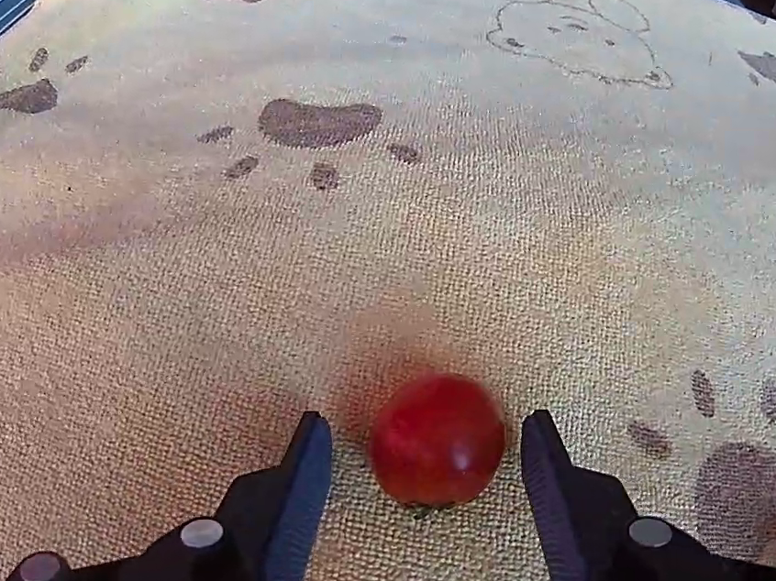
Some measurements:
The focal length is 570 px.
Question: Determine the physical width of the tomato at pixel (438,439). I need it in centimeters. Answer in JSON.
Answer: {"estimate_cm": 2.8}

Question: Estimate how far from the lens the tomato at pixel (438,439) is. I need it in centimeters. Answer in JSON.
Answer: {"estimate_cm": 10.9}

